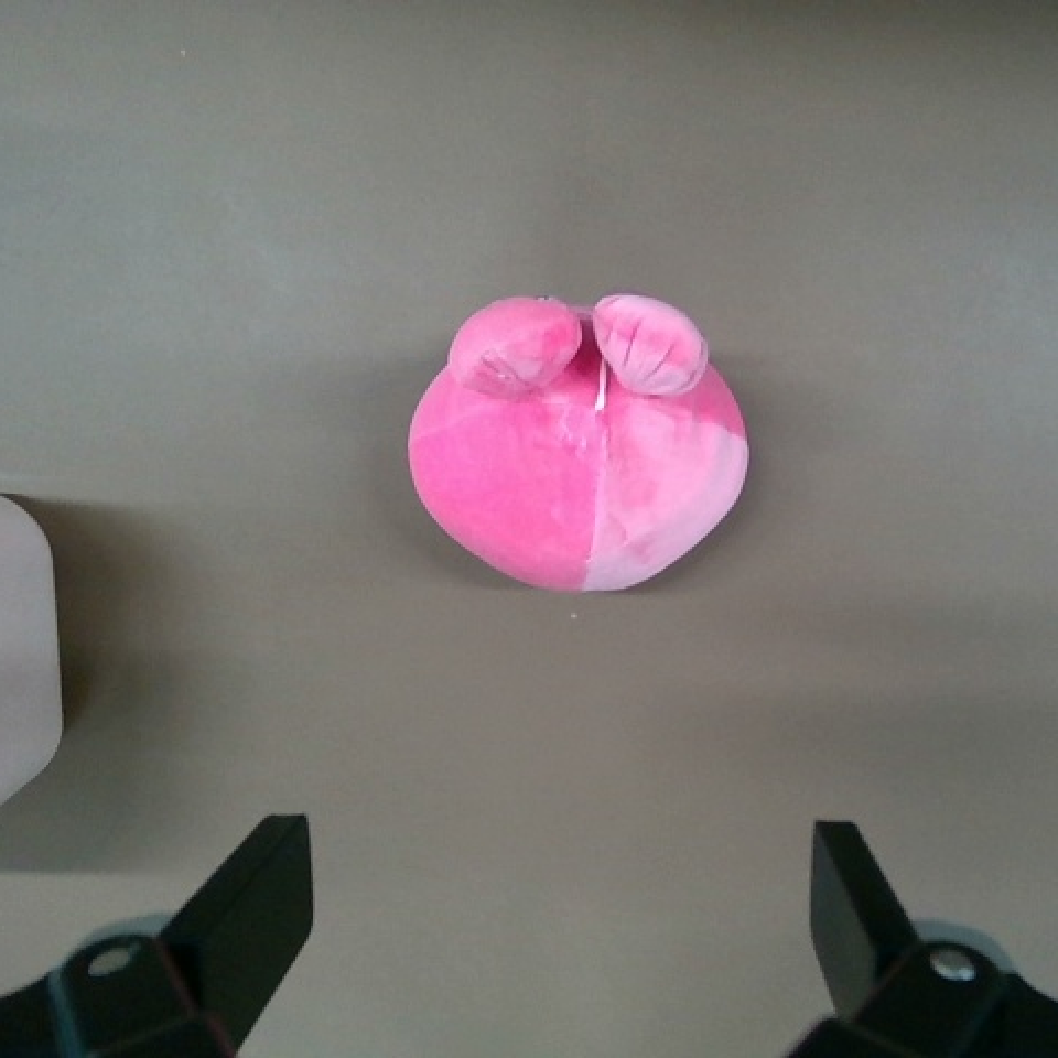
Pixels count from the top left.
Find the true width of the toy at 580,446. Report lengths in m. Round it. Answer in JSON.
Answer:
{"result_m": 0.18}
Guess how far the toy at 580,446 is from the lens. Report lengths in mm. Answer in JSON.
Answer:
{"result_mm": 405}
